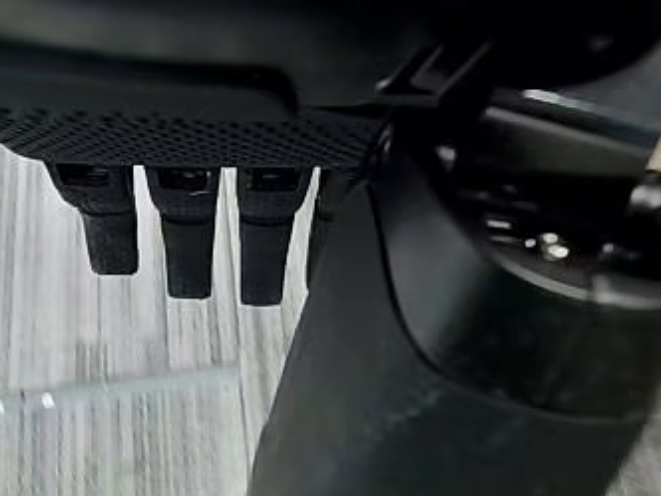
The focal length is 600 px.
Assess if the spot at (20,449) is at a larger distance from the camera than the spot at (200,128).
Yes.
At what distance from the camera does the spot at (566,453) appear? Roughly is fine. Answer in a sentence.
In camera coordinates, the spot at (566,453) has a depth of 64 mm.
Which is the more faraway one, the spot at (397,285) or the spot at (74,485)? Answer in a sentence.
Of the spot at (397,285) and the spot at (74,485), the camera is farther from the spot at (74,485).
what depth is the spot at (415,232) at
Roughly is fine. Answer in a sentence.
Along the camera's viewing axis, the spot at (415,232) is 62 mm out.
